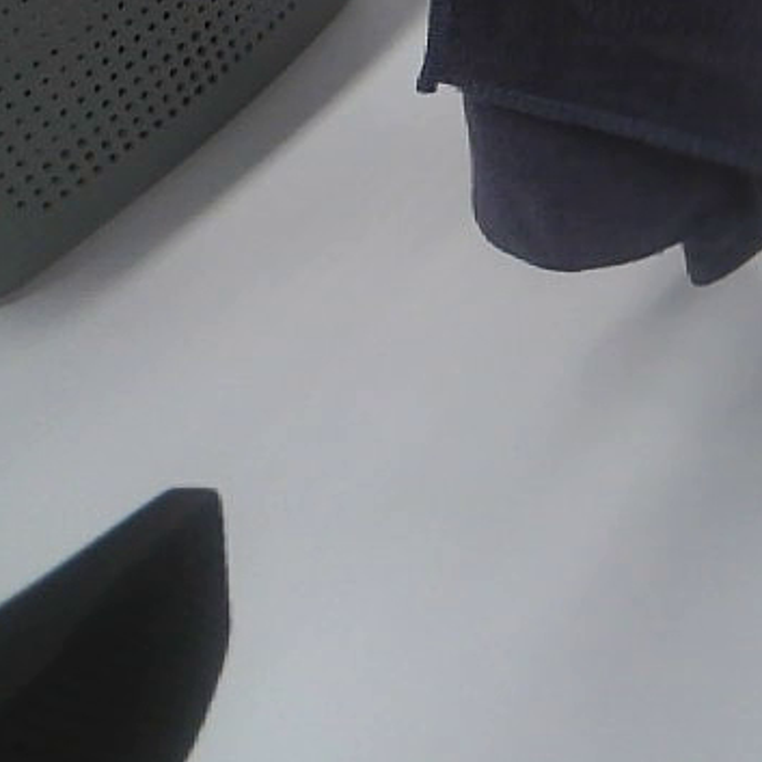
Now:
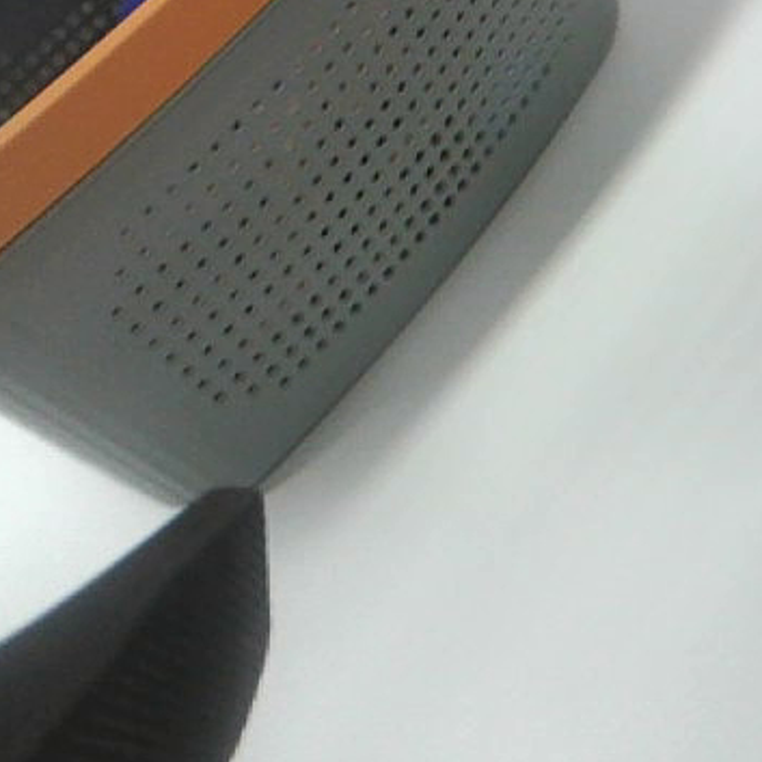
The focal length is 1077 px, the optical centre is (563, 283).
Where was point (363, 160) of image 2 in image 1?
[136, 38]
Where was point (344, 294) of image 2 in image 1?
[104, 144]
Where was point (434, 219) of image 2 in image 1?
[186, 101]
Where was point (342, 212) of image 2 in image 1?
[113, 76]
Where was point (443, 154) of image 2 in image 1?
[200, 50]
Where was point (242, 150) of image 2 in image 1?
[43, 5]
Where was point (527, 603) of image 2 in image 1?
[226, 375]
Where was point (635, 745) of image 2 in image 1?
[293, 461]
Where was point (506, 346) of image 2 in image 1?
[234, 206]
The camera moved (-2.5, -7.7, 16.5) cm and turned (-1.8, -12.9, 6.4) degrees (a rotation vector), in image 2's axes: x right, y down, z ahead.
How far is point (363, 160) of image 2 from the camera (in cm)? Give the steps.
Same point in image 1: (136, 38)
Lens distortion: small
Corrected for the turn = (136, 38) rotated by (1.8, 12.9, -6.4) degrees = (371, 52)
Shift in y = 52 - 160 = -108 px
Pixels from centre = 52 - 283 = -231 px
Depth = (focal length × move down - pixels from centre × move ahead) / shift = (1077 × (-7.7) - (-231) × 16.5) / (-108) = (-8292.9 - (-3811.5)) / (-108) = -4481.4 / (-108) = 41.5 cm
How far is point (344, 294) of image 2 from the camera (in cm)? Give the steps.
Same point in image 1: (104, 144)
Lens distortion: small
Corrected for the turn = (104, 144) rotated by (1.8, 12.9, -6.4) degrees = (355, 156)
Shift in y = 156 - 294 = -138 px
Pixels from centre = 156 - 283 = -127 px
Depth = (focal length × move down - pixels from centre × move ahead) / shift = (1077 × (-7.7) - (-127) × 16.5) / (-138) = (-8292.9 - (-2095.5)) / (-138) = -6197.4 / (-138) = 44.9 cm
